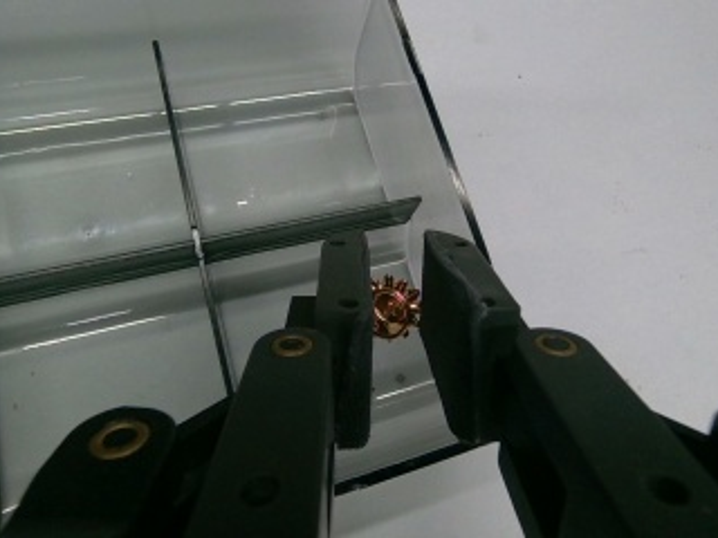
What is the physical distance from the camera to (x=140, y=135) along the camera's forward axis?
147mm

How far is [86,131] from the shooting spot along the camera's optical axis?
0.472ft

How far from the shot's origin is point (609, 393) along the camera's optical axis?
6.4cm

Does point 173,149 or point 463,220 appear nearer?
point 463,220

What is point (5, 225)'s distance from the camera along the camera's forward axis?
0.434 ft

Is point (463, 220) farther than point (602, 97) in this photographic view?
No

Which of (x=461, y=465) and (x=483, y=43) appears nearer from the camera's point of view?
(x=461, y=465)

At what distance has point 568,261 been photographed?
16.2 cm

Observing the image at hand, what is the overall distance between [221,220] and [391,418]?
2.96 inches

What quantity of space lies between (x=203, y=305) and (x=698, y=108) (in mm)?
205

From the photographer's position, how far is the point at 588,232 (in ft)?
0.550

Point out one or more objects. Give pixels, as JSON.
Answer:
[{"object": "clear plastic organizer tray", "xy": [164, 144]}, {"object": "small copper-coloured gear", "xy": [393, 308]}]

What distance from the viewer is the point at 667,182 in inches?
7.13

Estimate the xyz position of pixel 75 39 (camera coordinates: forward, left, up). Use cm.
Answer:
(15.0, 8.8, 7.1)

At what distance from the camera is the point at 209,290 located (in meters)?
0.131

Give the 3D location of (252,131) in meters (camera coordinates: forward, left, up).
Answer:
(0.154, 0.034, 0.044)

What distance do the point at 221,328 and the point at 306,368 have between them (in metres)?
0.073

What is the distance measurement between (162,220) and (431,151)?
7.9 cm
